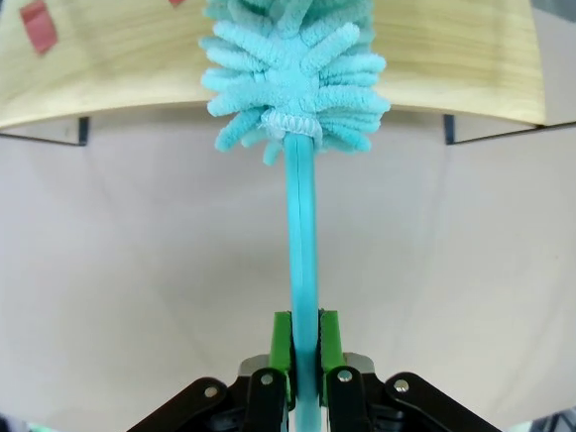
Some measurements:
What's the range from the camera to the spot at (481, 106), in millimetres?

193 millimetres.

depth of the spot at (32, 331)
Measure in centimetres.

36.4 centimetres.

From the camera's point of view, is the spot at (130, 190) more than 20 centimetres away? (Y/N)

Y.

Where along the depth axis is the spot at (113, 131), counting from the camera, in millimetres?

346 millimetres.

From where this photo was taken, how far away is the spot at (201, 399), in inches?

3.9 inches.

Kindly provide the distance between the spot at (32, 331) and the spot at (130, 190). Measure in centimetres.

24.0 centimetres.

